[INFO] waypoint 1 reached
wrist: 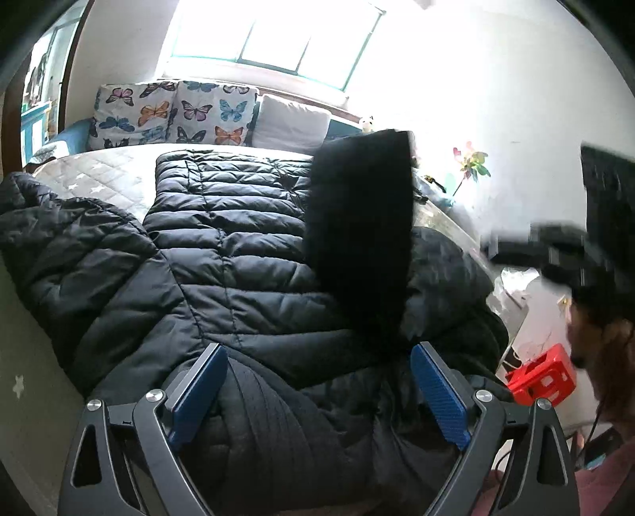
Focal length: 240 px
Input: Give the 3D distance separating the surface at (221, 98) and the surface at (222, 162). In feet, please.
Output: About 5.4 feet
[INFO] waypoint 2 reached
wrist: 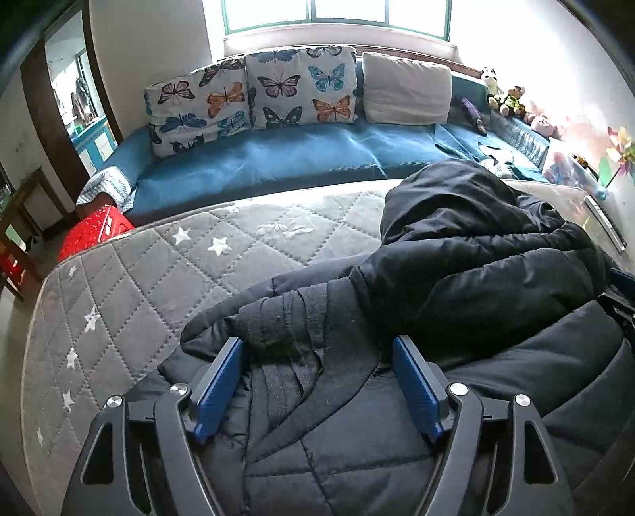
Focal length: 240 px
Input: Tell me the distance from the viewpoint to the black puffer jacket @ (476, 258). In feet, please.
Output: About 0.4 feet
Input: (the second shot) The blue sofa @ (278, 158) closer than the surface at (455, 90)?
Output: Yes
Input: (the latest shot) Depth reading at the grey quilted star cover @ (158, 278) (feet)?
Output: About 0.8 feet
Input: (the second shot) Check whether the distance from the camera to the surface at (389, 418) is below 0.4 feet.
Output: Yes
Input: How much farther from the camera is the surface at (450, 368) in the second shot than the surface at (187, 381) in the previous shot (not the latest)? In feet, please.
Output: 0.1 feet
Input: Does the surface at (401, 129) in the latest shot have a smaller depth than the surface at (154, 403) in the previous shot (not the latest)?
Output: No
